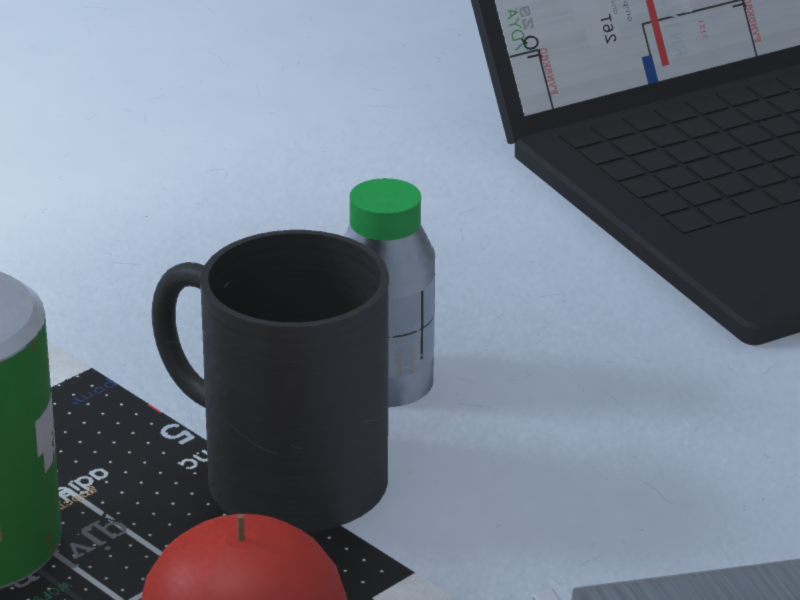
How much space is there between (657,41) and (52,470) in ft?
1.545

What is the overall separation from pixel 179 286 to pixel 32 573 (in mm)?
133

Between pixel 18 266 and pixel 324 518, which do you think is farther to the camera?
pixel 18 266

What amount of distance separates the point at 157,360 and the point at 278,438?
0.148 m

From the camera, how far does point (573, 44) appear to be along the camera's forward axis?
52.79 inches

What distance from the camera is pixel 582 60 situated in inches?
52.85

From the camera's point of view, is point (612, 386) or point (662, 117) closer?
point (612, 386)

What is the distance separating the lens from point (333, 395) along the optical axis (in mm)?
1032

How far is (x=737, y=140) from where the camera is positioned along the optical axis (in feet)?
4.343

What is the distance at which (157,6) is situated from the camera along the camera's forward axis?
58.31 inches

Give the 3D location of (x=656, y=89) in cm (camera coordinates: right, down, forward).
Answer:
(13.1, -10.8, 136.0)

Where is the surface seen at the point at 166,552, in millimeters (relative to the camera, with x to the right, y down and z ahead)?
(-84, 91, 952)

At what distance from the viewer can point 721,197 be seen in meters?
1.272

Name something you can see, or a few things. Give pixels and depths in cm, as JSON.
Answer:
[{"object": "mug", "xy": [288, 378], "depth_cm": 102.4}]

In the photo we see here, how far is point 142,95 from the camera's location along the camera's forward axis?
1389 mm

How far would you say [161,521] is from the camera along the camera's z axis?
1068 mm

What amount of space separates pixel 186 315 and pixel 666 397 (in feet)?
0.728

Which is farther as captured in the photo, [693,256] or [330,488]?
[693,256]
